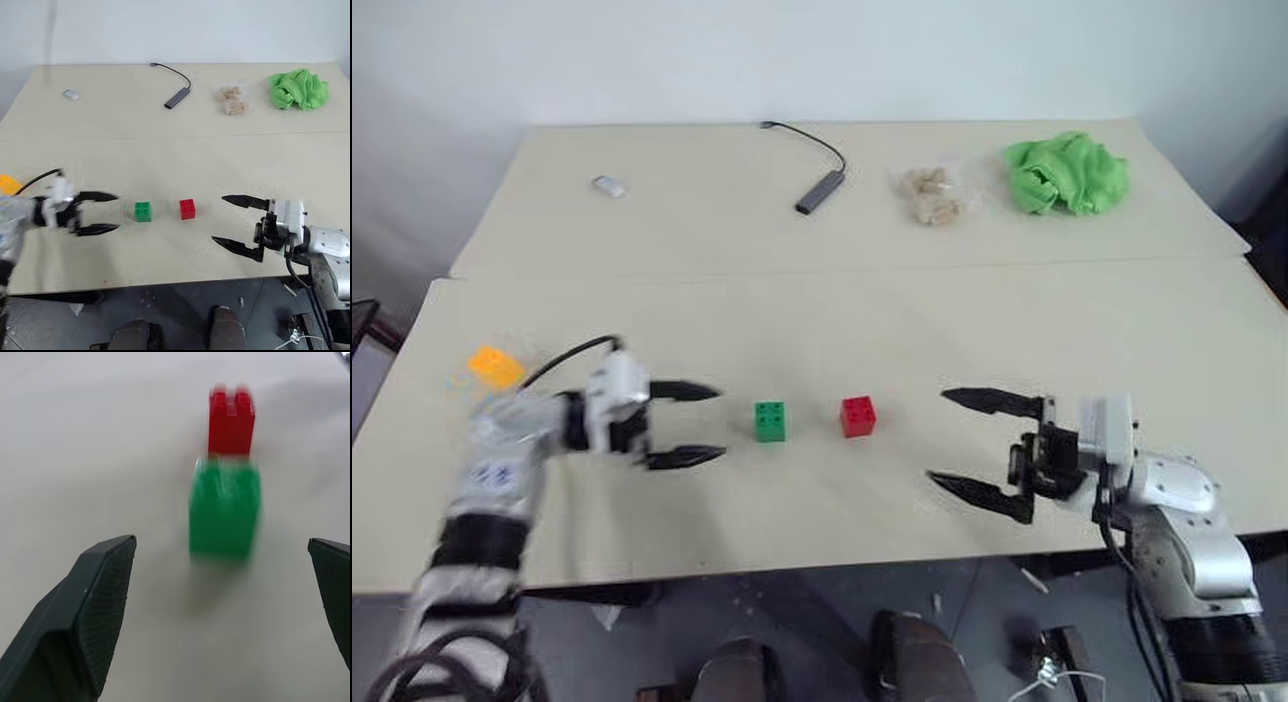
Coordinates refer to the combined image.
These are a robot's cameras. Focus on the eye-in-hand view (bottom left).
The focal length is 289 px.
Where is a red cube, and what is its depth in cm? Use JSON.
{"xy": [231, 423], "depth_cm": 20.8}
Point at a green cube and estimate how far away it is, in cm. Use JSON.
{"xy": [225, 516], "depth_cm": 14.2}
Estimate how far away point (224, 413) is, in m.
0.204
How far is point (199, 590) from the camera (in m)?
0.148
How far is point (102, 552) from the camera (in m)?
0.076
